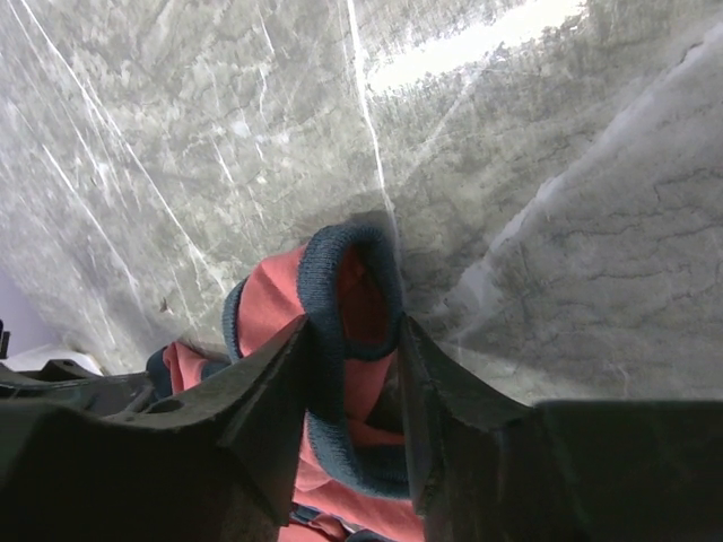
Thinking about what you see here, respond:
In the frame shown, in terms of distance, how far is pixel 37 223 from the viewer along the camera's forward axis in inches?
14.95

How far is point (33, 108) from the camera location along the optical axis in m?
0.254

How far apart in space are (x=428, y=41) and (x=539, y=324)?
77 mm

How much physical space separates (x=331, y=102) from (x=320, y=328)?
0.066 meters

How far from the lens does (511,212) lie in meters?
0.109

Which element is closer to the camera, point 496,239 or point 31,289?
point 496,239

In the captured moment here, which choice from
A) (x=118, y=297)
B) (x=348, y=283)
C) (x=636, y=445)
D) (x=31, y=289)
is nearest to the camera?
(x=636, y=445)

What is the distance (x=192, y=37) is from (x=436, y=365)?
0.427ft

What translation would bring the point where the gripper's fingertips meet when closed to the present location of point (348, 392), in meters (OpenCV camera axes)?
(-0.002, 0.024, 0.003)

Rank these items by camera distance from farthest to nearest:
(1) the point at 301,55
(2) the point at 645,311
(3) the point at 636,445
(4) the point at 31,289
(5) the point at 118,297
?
(4) the point at 31,289 → (5) the point at 118,297 → (1) the point at 301,55 → (2) the point at 645,311 → (3) the point at 636,445

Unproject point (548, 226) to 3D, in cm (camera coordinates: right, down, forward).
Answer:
(4.2, -1.0, 10.5)

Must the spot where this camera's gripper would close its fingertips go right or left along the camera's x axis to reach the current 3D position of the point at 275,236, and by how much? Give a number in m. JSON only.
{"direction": "left", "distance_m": 0.032}

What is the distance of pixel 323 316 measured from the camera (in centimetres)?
13.5

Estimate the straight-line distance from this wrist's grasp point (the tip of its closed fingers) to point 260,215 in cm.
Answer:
5.9

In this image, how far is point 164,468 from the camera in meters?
0.051

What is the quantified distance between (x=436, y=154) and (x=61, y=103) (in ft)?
0.720

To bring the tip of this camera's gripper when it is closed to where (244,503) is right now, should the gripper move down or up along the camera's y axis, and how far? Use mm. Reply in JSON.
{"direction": "down", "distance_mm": 21}

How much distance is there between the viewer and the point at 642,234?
93 millimetres

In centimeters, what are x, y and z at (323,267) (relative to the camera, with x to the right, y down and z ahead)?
(-1.4, -0.1, 13.2)

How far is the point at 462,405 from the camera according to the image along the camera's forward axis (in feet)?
0.244

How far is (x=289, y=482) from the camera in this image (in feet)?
0.363

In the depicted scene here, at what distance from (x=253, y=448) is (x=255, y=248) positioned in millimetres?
121

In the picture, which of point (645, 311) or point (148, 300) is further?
point (148, 300)

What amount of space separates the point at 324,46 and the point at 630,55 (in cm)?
7.2

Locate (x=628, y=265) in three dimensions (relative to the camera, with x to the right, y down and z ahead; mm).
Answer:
(58, -1, 98)

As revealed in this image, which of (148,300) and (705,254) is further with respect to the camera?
(148,300)

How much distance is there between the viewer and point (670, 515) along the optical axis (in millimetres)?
29
